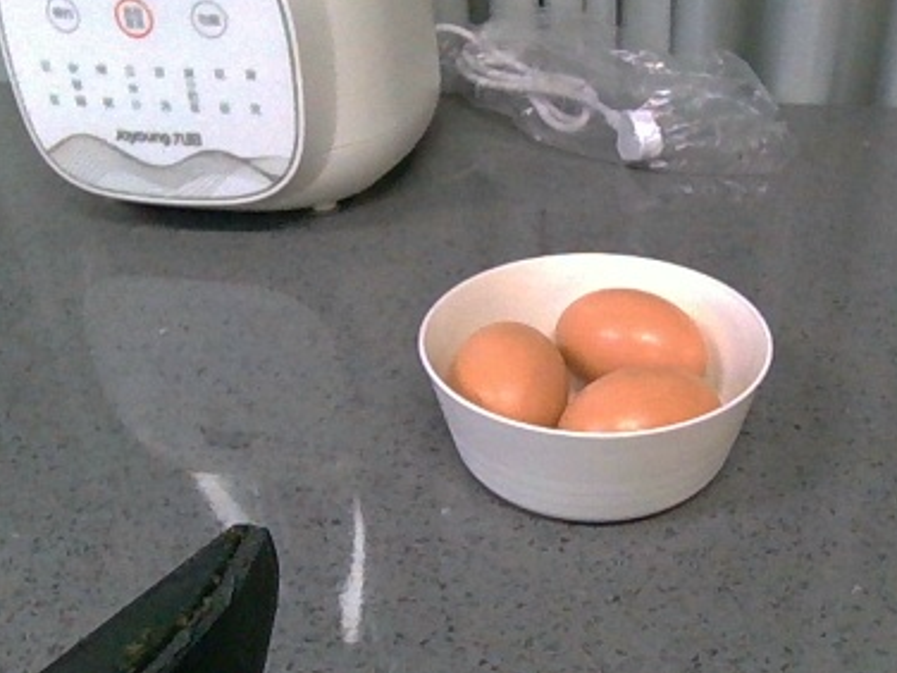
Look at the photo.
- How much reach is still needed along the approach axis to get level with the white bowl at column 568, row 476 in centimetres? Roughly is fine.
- 15 cm
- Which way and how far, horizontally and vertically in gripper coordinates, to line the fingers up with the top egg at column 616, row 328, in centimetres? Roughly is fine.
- right 1 cm and down 10 cm
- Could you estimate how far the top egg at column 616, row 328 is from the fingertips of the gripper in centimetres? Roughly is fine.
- 24 cm
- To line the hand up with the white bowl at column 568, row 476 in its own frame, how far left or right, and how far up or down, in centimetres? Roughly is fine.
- left 1 cm and down 11 cm
